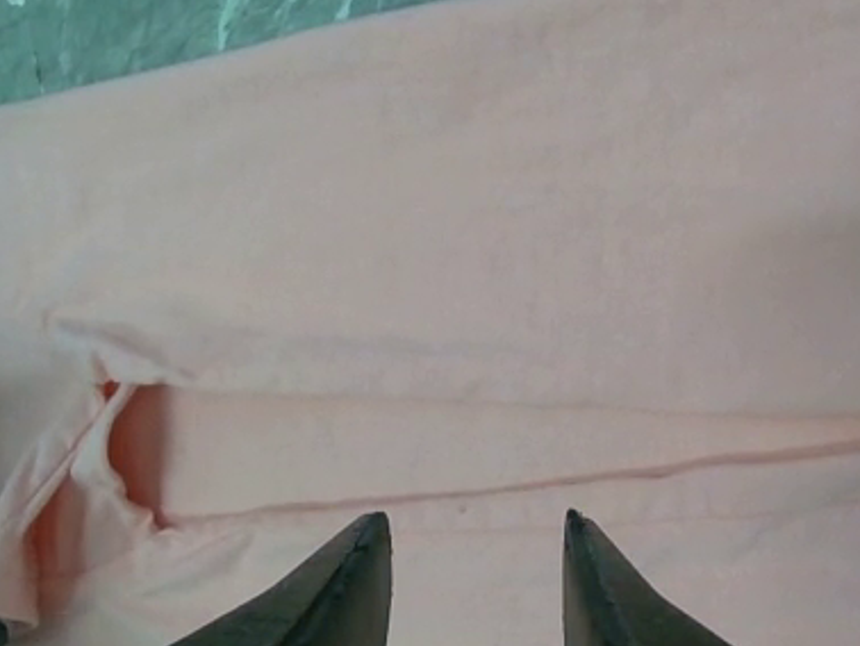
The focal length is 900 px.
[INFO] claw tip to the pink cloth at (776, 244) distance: 12.3 centimeters
